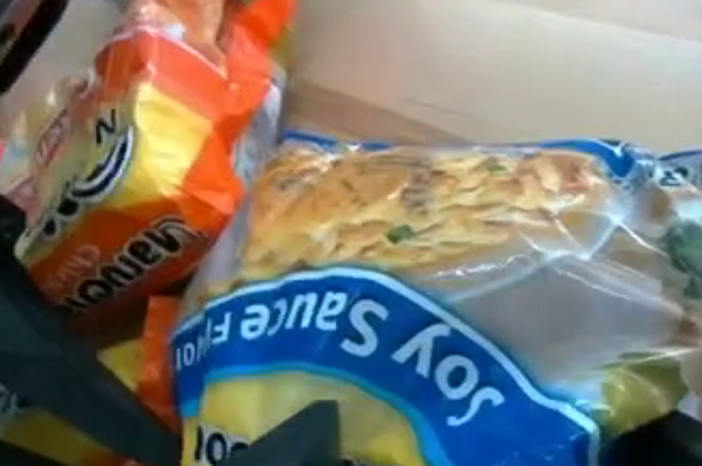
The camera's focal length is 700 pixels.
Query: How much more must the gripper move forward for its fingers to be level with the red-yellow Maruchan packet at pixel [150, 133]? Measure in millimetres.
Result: 70mm
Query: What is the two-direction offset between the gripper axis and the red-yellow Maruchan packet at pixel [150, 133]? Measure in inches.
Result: left: 3.0in; up: 1.6in
